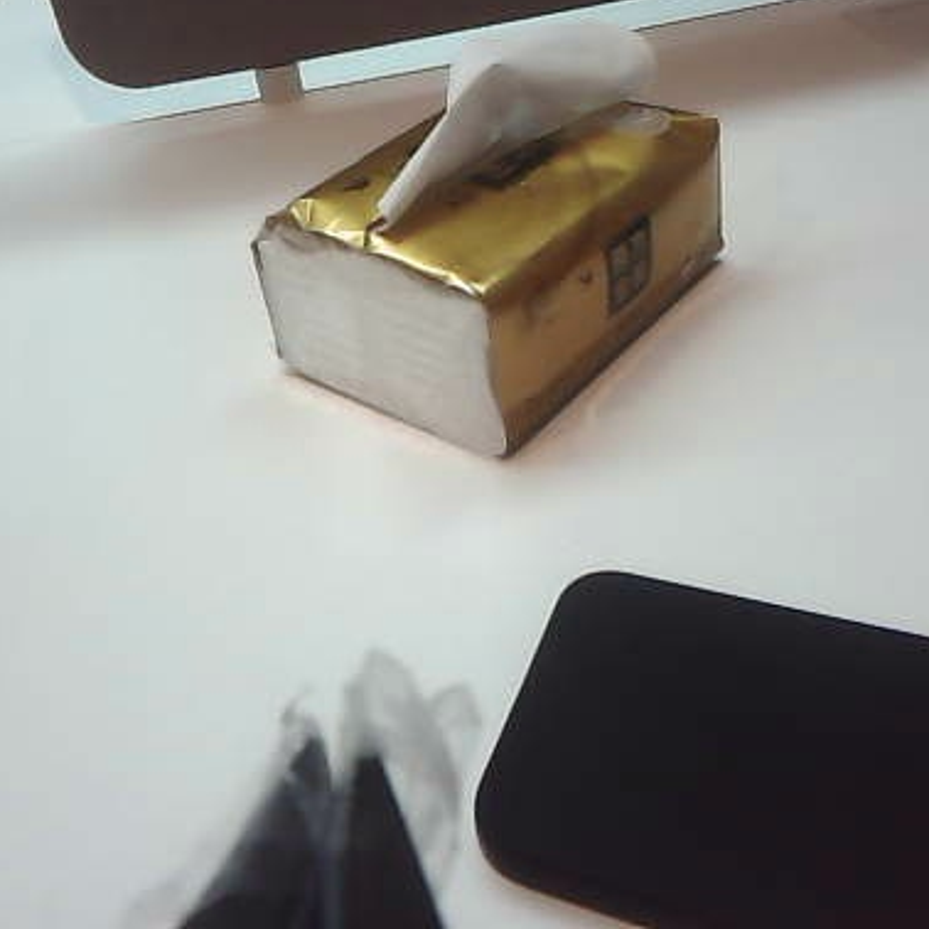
Question: gripper aperture needed for the tissue box?
(1) 5.4 centimetres
(2) 3.2 centimetres
(3) 1.8 centimetres
(4) 9.3 centimetres
Answer: 4

Question: which one is more distant the tissue box or the black phone at (713, 763)
(1) the black phone
(2) the tissue box
Answer: 2

Question: Length of the tissue box (longest side)?
(1) 31.3 centimetres
(2) 15.5 centimetres
Answer: 2

